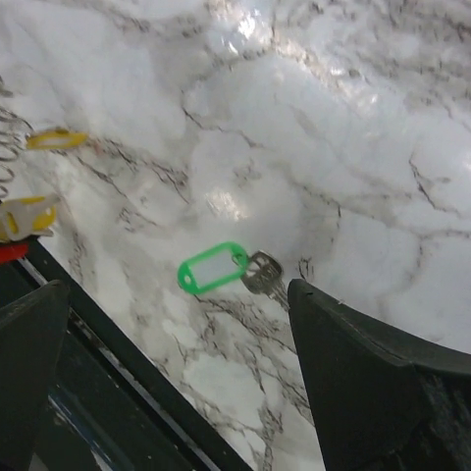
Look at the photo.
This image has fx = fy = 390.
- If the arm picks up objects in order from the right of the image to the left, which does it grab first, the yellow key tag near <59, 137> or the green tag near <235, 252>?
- the green tag
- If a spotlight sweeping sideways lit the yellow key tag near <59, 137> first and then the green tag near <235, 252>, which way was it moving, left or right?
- right
